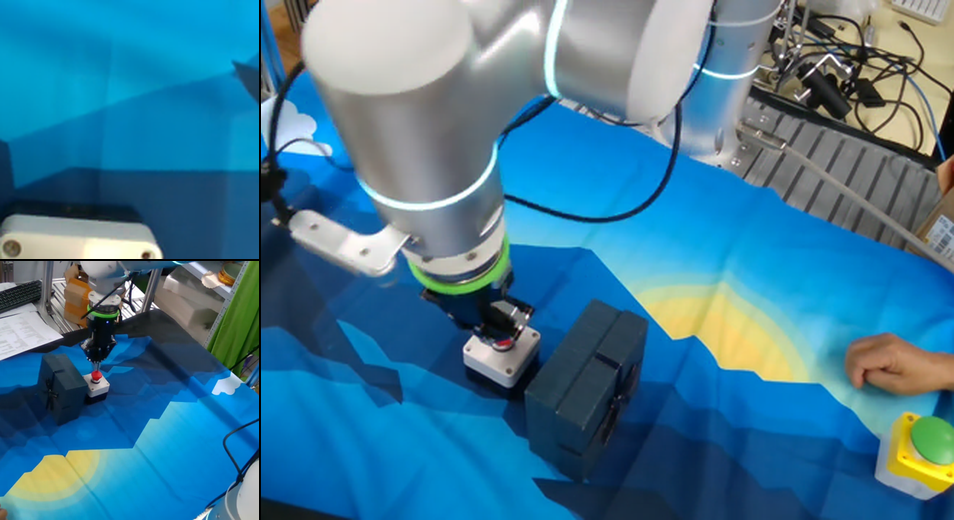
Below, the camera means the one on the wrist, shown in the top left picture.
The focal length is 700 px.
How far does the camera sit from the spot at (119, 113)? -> About 35.7 centimeters.
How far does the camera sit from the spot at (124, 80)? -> About 35.5 centimeters.
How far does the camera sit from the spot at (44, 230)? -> About 29.9 centimeters.
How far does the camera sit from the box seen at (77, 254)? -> About 29.5 centimeters.
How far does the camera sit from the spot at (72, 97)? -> About 35.3 centimeters.
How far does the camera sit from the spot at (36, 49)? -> About 34.8 centimeters.
